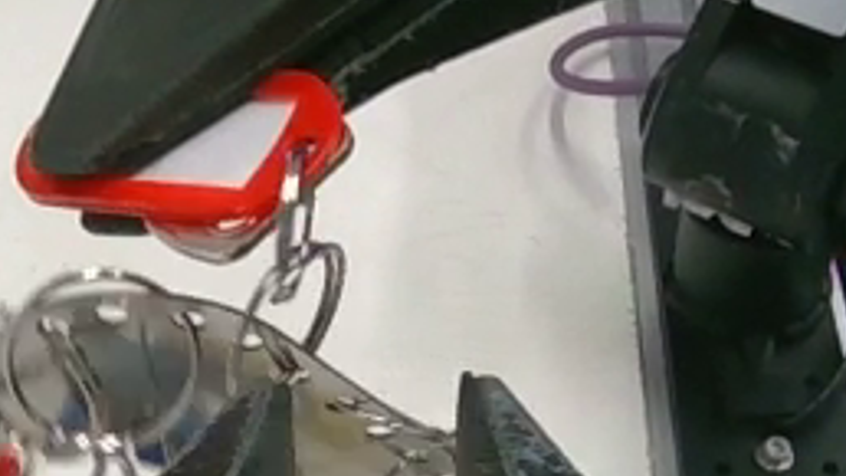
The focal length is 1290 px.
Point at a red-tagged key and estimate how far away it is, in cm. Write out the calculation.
Position in the image: (221, 182)
Endpoints: (37, 202), (346, 129)
Apparent size = √((346 − 37)² + (202 − 129)²) = 318 px
True size ≈ 3.9 cm
Depth = focal length × true size ÷ apparent size = 1290 × 3.9 ÷ 318 = 15.8 cm
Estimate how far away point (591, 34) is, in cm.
65.7
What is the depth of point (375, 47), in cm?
15.7
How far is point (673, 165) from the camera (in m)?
0.447
